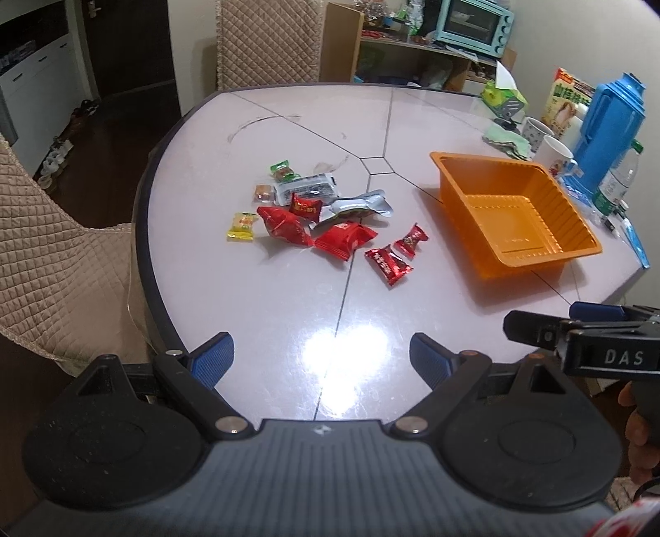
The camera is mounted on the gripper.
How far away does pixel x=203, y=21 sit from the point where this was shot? Estimated at 39.7 inches.
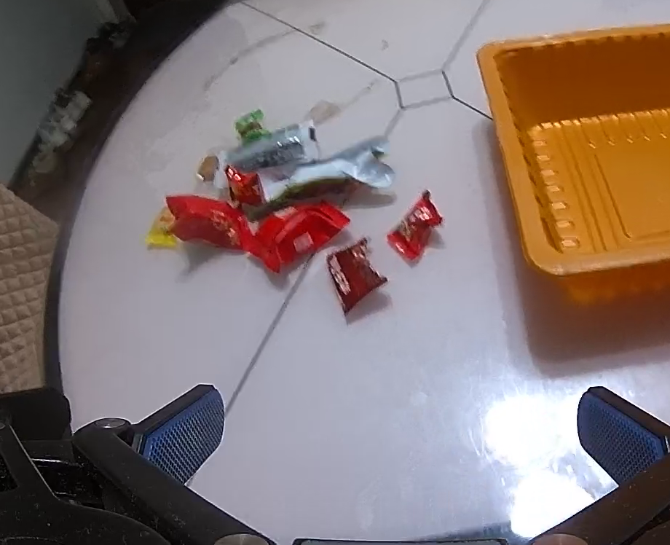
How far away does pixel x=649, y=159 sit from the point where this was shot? Estimated at 13.3 inches.
